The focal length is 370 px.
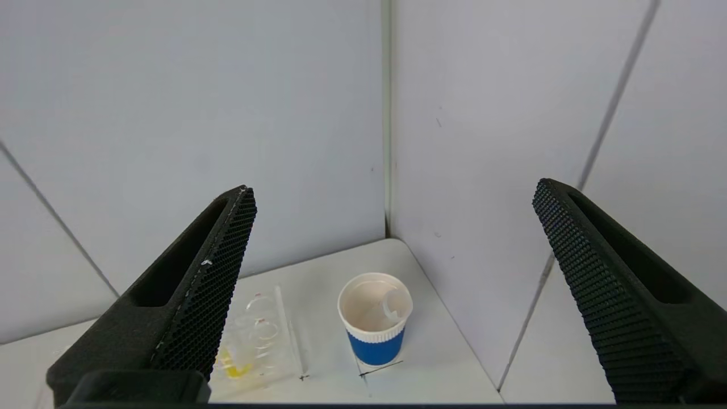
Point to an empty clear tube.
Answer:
[391, 301]

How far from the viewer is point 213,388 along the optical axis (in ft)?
1.342

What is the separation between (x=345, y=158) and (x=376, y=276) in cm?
17.2

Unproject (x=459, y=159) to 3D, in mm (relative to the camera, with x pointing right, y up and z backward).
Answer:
(89, 47, -352)

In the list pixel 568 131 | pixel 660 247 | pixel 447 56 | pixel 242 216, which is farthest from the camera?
pixel 447 56

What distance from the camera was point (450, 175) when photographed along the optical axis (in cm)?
37.8

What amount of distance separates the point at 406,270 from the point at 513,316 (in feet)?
0.726

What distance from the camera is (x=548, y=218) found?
0.118 meters

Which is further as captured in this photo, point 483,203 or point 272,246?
point 272,246

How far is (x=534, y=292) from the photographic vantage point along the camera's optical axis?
0.294 m

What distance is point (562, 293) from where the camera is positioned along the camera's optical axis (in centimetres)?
26.4

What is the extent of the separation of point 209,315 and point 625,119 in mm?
207

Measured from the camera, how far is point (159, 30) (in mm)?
345

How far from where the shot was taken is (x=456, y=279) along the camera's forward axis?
431mm

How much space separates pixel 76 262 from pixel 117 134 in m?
0.190

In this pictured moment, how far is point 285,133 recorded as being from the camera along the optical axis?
0.450 m

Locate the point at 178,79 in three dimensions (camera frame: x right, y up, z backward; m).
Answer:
(-0.191, 0.133, -0.374)

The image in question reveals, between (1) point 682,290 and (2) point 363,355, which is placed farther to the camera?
(2) point 363,355
